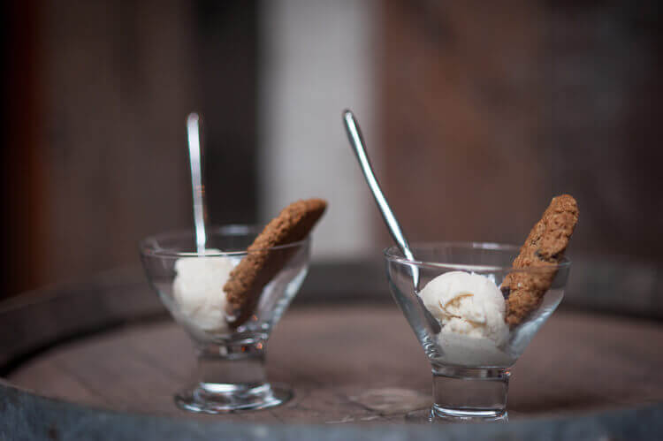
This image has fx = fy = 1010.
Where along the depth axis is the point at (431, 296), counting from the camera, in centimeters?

49.5 centimeters.

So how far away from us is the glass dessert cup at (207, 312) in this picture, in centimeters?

54.4 centimeters.

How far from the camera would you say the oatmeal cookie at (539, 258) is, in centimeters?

49.3 centimeters.

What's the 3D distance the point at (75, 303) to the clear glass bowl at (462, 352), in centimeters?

34.6 centimeters.

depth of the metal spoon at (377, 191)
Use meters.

0.544 meters.

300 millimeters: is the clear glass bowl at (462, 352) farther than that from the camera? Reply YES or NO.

YES.

